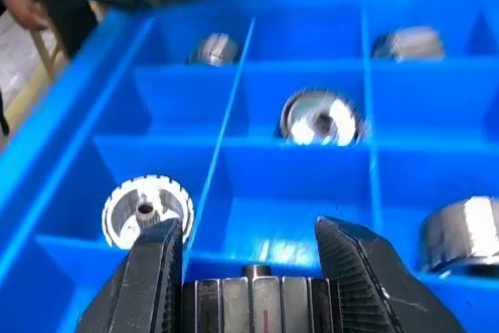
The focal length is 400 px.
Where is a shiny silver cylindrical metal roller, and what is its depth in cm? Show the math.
Position in the image: (478, 233)
Edges: (475, 197), (475, 272)
Size in the image = 272 - 197 = 75 px
Real size ≈ 2.4 cm
Distance = focal length · real size / size in the image = 400 · 2.4 / 75 = 12.8 cm
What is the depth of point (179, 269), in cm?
9.0
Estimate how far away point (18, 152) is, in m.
0.133
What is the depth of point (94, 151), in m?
0.161
